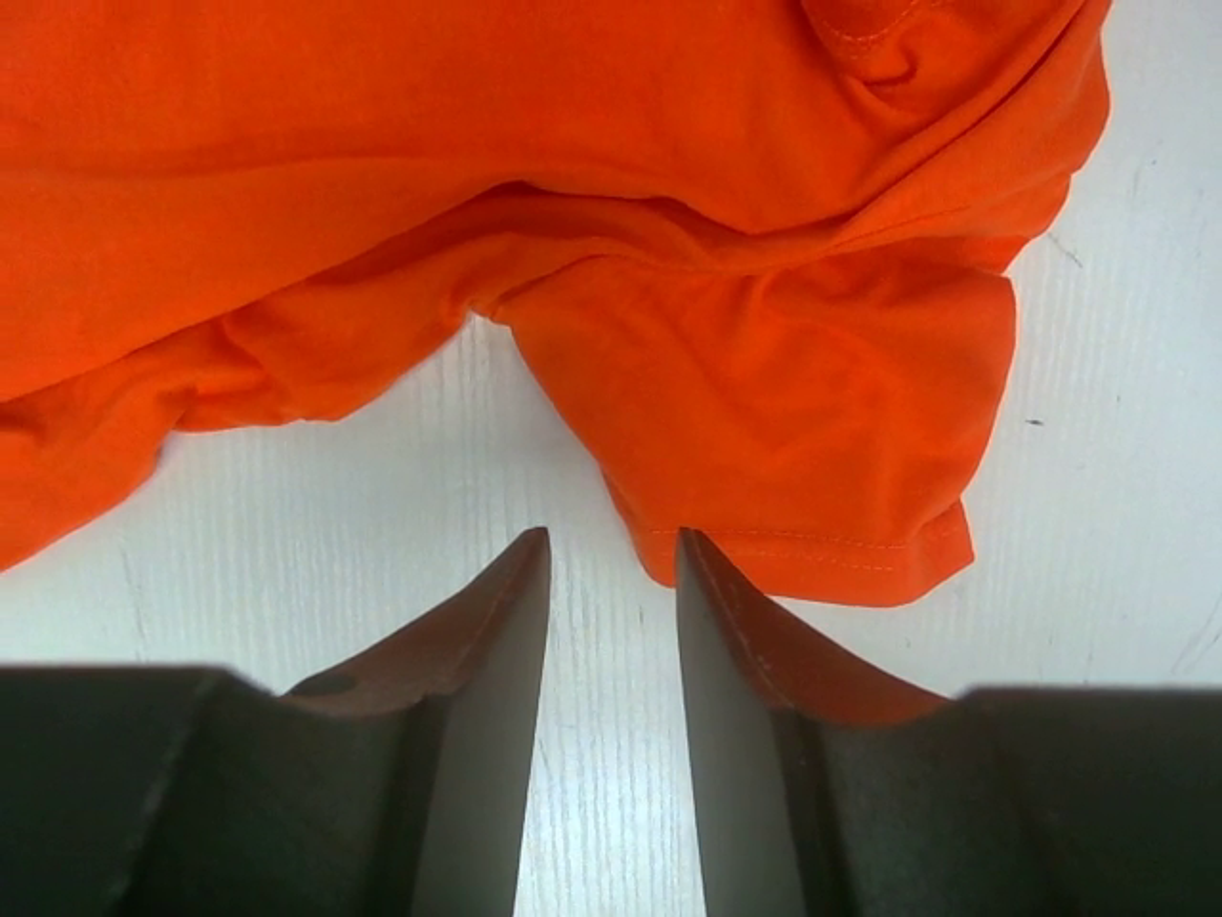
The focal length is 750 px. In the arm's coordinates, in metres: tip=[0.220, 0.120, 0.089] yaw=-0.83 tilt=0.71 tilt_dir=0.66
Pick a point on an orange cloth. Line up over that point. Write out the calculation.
Orange cloth: at (739, 218)
Going straight down, the gripper lands at: (592, 481)
Gap right in the picture ≈ 0.039 m
Gap up in the picture ≈ 0.075 m
Picture right, in the arm's axes = (cos(yaw), sin(yaw)) = (cos(-0.83), sin(-0.83)) = (0.675, -0.738)
Picture up, in the arm's axes = (-sin(yaw), cos(yaw)) = (0.738, 0.675)
Move = gap right · picture right + gap up · picture up = 0.039 · (0.675, -0.738) + 0.075 · (0.738, 0.675) = (0.082, 0.022) m
Target = tip + move = (0.220, 0.120) + (0.082, 0.022) = (0.302, 0.142) m
Length of the move = √(0.082² + 0.022²) = 0.085 m
Lined up to begin with (within 0.02 m)? 0.085 ≥ 0.02, so no
